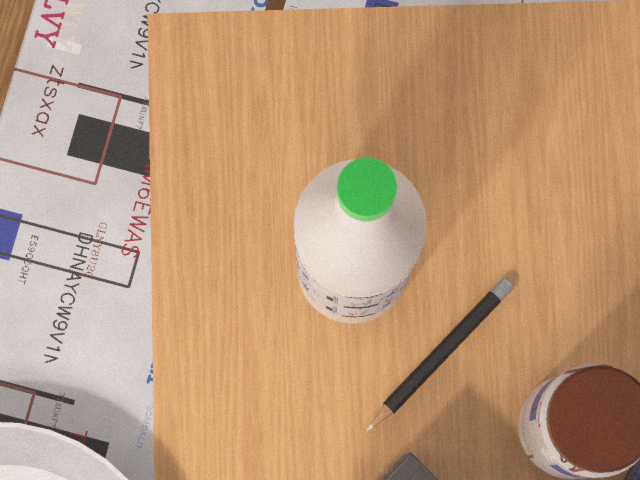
1. How far apart are the pencil seen at (x=443, y=350) and the jar seen at (x=583, y=423) in real space, point to point?
approximately 152 millimetres
2. Of the bottle seen at (x=357, y=239) and the pencil seen at (x=443, y=350), which lies nearer to the camera?
the bottle
3. From the camera, how far is the jar seen at (x=583, y=423)?
approximately 956 millimetres
4. Which of pixel (x=158, y=336) or pixel (x=333, y=181) is the shorter distance from the camera?
pixel (x=333, y=181)
5. Depth estimate for pixel (x=493, y=187), please.
approximately 1112 millimetres
6. Let me know how far beyond pixel (x=324, y=250) pixel (x=389, y=312) sits along the viewing direction.
approximately 205 millimetres
7. What's the straight distance from the bottle seen at (x=357, y=239) over to pixel (x=333, y=181)?
approximately 42 millimetres
